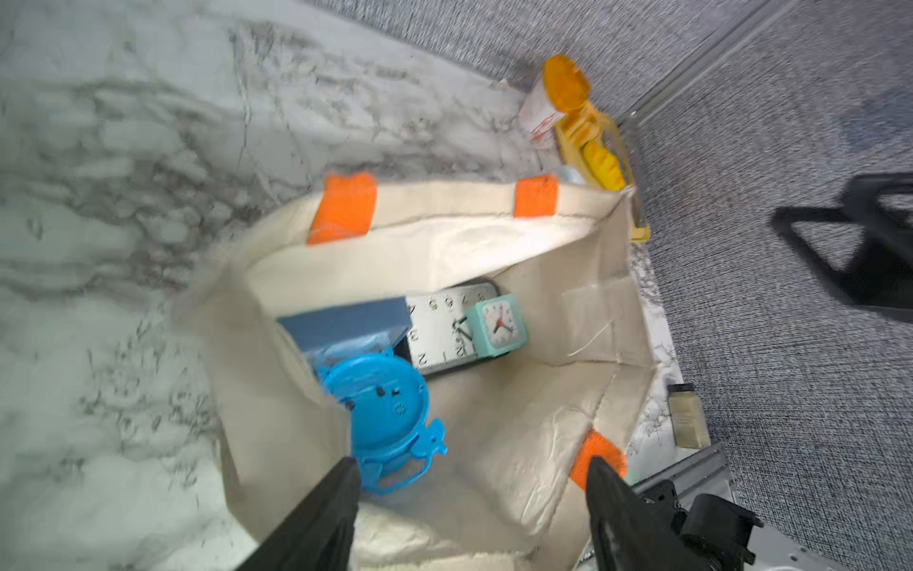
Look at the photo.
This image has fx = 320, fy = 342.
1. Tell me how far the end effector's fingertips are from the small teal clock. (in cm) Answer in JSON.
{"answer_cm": 29.0}
